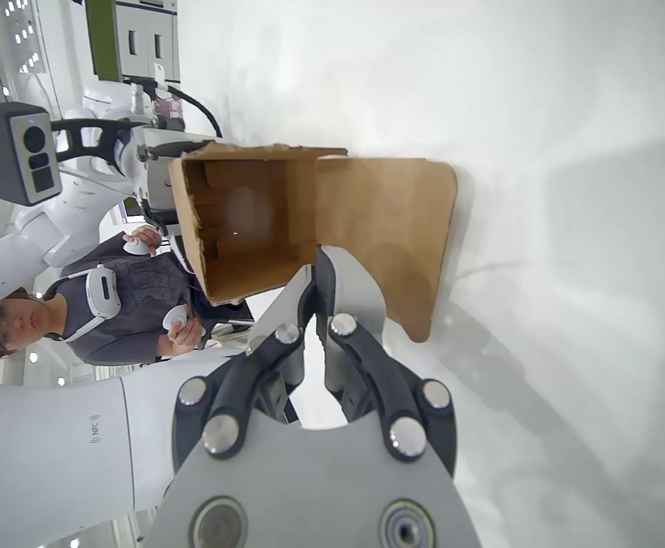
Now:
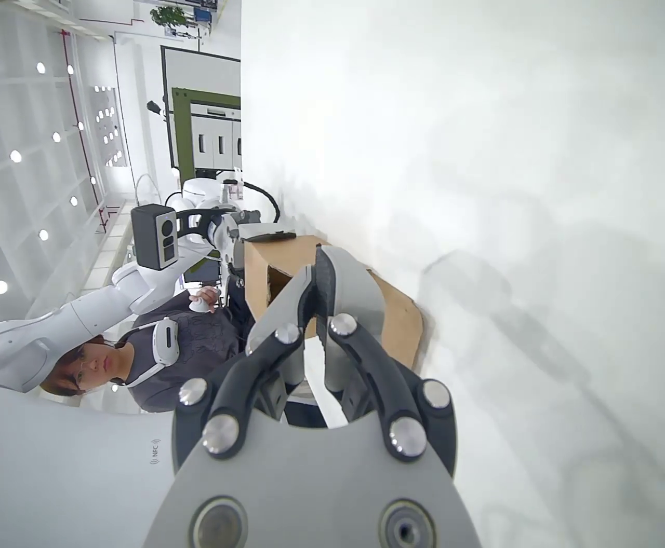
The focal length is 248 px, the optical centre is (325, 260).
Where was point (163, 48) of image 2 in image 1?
out of view
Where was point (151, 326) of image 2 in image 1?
[83, 275]
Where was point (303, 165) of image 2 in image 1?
[265, 77]
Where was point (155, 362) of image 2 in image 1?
[92, 315]
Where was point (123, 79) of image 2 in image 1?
out of view
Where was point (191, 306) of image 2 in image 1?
[126, 247]
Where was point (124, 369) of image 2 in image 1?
[57, 324]
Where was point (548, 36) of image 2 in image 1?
out of view
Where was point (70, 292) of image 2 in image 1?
out of view
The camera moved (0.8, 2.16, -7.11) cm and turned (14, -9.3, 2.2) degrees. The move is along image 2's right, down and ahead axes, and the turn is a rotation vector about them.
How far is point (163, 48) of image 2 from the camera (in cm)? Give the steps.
Same point in image 1: out of view, so can't triangulate
Depth by eye: about 131.5 cm
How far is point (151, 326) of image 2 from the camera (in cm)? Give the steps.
Same point in image 1: (83, 275)
Lens distortion: too large to triangulate
Depth by eye: about 89.1 cm
